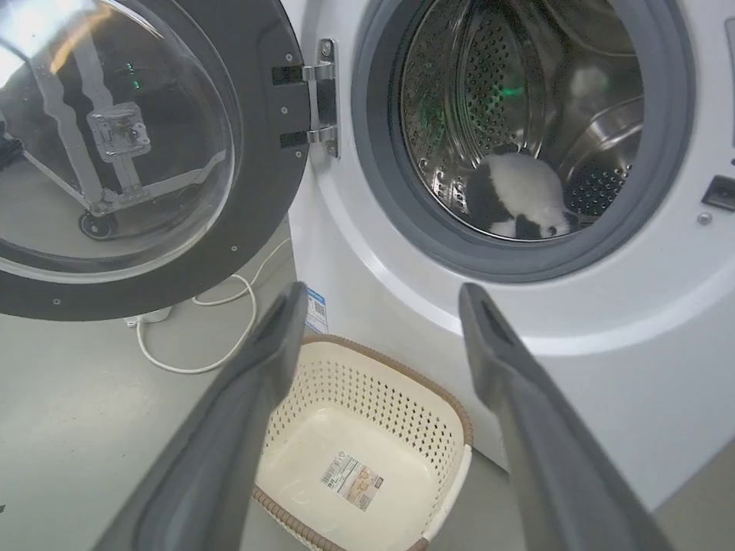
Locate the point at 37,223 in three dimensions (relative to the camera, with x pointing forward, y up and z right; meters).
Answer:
(0.340, 0.048, -0.307)

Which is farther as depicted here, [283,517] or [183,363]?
[183,363]

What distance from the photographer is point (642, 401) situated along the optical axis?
1.136ft

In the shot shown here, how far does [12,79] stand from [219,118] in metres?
0.16

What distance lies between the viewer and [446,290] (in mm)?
486

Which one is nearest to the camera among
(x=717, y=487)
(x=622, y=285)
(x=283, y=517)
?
(x=622, y=285)

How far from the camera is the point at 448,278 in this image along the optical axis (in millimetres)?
476

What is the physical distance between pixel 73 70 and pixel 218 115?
0.375 ft

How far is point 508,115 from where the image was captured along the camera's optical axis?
0.69 m

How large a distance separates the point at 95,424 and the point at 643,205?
0.84 meters

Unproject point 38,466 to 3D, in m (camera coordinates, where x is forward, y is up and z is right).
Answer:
(0.581, -0.306, -0.527)

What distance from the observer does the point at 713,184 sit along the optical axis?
0.26 meters

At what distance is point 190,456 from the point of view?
0.06 meters

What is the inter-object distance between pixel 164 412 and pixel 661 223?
2.490 ft

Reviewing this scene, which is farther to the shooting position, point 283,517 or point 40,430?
point 40,430

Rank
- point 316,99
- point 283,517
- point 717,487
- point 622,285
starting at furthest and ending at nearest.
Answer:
point 717,487 → point 316,99 → point 283,517 → point 622,285

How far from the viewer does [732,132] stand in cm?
23.7

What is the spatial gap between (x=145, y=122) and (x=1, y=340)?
822mm

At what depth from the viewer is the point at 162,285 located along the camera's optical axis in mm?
483

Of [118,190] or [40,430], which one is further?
[40,430]

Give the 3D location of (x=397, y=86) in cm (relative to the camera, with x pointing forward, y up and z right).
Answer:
(46.7, 23.9, 3.8)

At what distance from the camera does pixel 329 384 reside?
637mm

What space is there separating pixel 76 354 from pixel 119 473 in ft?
1.07
